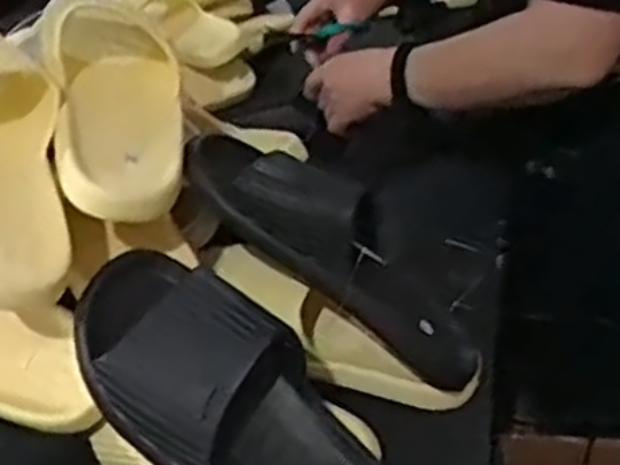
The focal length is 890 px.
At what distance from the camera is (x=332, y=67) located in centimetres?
95.7

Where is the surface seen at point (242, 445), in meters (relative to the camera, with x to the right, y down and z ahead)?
(-0.042, 0.134, 0.556)

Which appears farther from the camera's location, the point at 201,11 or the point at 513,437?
the point at 201,11

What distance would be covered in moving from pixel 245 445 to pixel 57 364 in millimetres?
149

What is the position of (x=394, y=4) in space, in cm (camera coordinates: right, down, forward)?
(11.3, -30.4, 119.2)

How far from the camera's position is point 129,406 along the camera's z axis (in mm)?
539

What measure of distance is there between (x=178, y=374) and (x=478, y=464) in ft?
0.809

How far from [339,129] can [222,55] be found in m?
0.333

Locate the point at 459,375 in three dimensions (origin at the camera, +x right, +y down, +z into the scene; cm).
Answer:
(11.5, 11.0, 67.8)

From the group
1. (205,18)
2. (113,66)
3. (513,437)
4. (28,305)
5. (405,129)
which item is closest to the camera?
(28,305)

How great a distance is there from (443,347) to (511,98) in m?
0.313

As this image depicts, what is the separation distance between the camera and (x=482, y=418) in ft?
2.232

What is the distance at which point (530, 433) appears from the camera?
3.771 feet

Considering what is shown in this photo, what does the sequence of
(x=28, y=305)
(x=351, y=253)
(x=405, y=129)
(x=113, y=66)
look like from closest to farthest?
1. (x=28, y=305)
2. (x=351, y=253)
3. (x=113, y=66)
4. (x=405, y=129)

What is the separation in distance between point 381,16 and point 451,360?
26.93 inches

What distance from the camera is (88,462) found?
0.638 meters

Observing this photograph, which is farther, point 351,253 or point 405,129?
point 405,129

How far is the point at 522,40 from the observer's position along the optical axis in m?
0.797

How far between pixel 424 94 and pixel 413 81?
2.0cm

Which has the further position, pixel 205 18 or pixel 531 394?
pixel 205 18

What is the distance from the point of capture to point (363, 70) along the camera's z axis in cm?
94.8

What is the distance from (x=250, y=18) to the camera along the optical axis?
1.326 metres

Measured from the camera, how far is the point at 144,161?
24.35 inches
